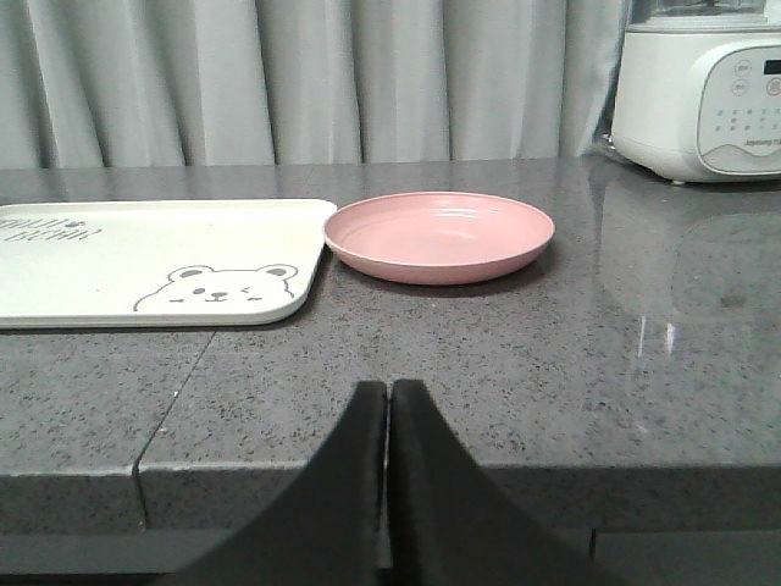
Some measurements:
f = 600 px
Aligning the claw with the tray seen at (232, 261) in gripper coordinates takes 13.1 cm left and 10.5 cm down.
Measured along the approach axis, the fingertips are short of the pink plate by 42.6 cm.
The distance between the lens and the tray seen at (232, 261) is 51.6 cm.
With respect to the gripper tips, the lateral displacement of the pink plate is 3.2 cm right.
